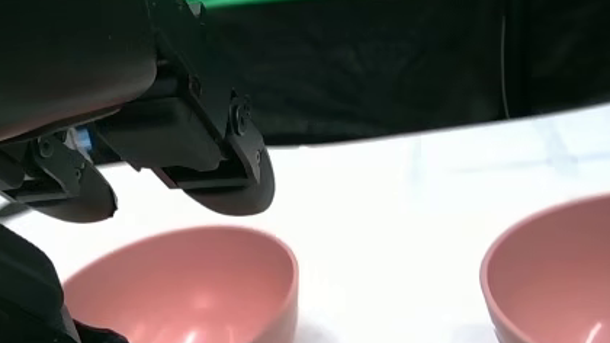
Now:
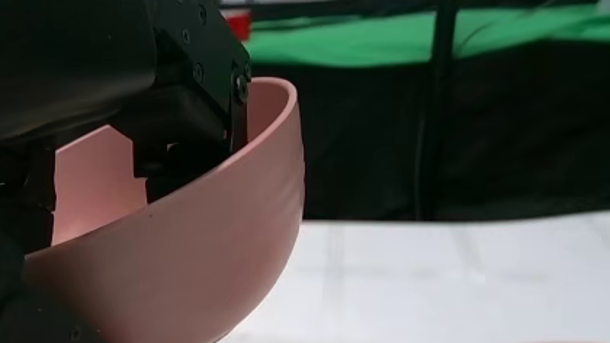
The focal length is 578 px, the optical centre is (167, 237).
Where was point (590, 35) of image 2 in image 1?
out of view
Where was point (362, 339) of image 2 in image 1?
[441, 231]
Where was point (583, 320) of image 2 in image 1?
out of view
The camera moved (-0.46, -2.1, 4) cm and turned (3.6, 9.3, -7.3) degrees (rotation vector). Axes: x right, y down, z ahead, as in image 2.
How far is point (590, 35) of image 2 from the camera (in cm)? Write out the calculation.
Match in image 1: out of view, so can't triangulate
Estimated depth ≈ 64.6 cm
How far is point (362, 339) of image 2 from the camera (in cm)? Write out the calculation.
Match in image 1: (441, 231)
Lens distortion: small
Corrected for the turn = (441, 231) rotated by (-3.6, -9.3, 7.3) degrees = (331, 294)
Parallax in y = 294 - 339 = -45 px
Pixels from centre = 294 - 237 = 57 px
Depth = (focal length × move down - pixels from centre × move ahead) / parallax = (578 × (-2.1) - 57 × 4) / (-45) = (-1213.8 - 228) / (-45) = -1441.8 / (-45) = 32.0 cm
